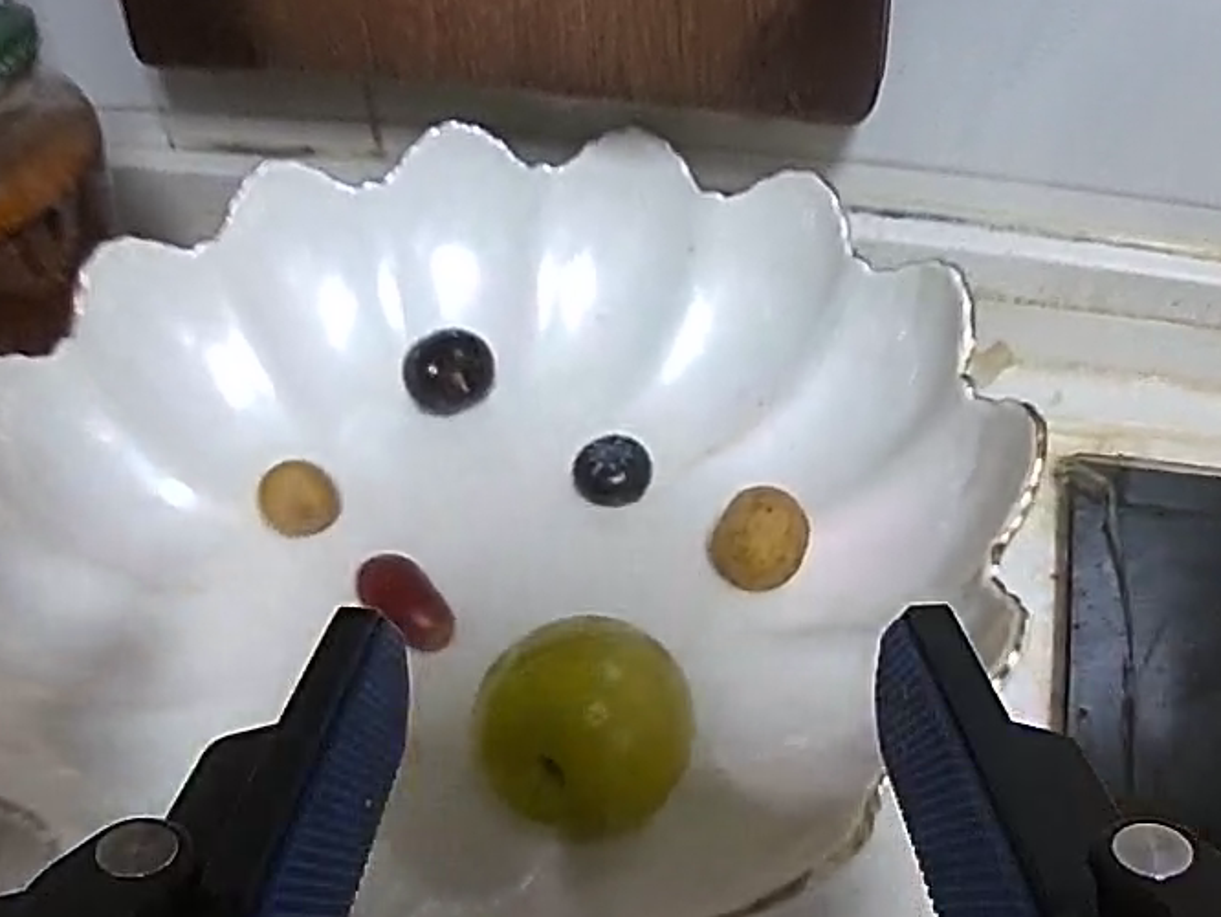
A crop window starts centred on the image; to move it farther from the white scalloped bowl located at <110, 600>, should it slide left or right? right
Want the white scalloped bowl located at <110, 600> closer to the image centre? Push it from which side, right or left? left
